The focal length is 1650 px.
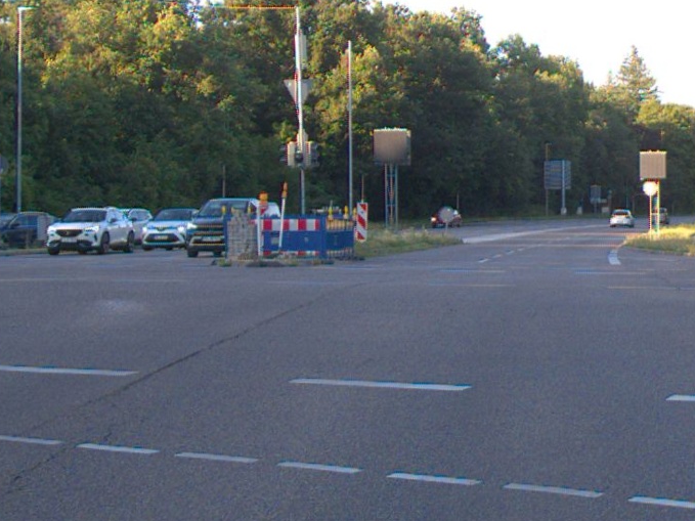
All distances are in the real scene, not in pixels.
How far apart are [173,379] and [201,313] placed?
6617mm

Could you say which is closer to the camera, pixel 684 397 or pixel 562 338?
pixel 684 397

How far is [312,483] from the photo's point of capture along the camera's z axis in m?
8.64

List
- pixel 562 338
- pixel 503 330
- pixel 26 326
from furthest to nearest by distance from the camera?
pixel 26 326, pixel 503 330, pixel 562 338

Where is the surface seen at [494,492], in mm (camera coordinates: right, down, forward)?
(742, 1111, 8333)

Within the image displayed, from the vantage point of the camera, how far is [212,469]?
917 centimetres

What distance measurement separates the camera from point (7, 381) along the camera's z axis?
13.6 metres

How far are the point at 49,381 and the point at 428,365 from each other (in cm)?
306

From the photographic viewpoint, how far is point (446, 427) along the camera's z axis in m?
10.6

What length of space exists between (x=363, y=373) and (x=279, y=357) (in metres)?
1.57

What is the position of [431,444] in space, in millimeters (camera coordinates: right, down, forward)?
(497, 1037, 9846)

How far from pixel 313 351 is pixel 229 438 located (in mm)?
5304

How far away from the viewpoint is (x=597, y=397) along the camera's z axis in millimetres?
11715

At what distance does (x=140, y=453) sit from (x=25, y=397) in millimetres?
3075

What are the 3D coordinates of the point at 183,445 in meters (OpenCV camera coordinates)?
(-0.95, 1.03, 9.98)

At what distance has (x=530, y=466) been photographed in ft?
29.5

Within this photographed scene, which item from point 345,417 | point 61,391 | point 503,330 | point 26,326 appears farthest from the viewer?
point 26,326

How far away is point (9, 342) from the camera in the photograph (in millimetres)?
17046

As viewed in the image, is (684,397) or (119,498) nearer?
(119,498)

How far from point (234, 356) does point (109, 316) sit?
5.13 meters

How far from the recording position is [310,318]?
19.3 m

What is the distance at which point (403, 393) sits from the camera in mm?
12226

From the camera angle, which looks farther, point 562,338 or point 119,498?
point 562,338
